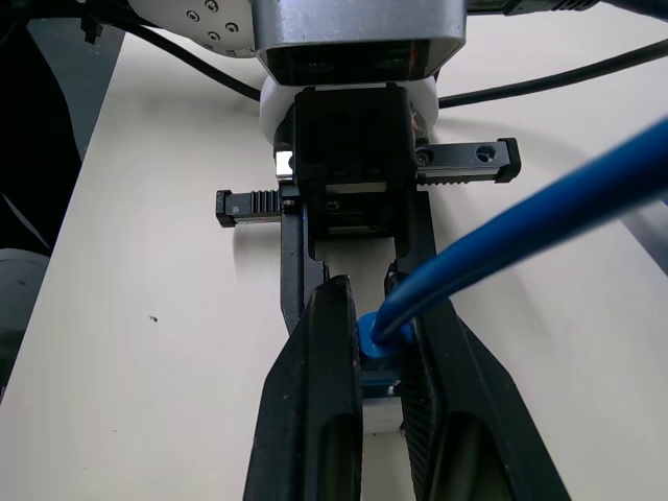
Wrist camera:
Query: What's farther from the viewpoint: the spot at (x=371, y=60) or the spot at (x=62, y=301)?
A) the spot at (x=62, y=301)
B) the spot at (x=371, y=60)
Result: A) the spot at (x=62, y=301)
Query: What's farther from the viewpoint: the spot at (x=201, y=150) or the spot at (x=389, y=180)?
A) the spot at (x=201, y=150)
B) the spot at (x=389, y=180)
Result: A) the spot at (x=201, y=150)
Query: What's farther from the viewpoint: the spot at (x=574, y=162) or the spot at (x=485, y=390)?
A) the spot at (x=574, y=162)
B) the spot at (x=485, y=390)
Result: A) the spot at (x=574, y=162)
Query: What's the depth to the spot at (x=578, y=358)?
A) 15.4 cm
B) 32.1 cm
Result: A) 15.4 cm
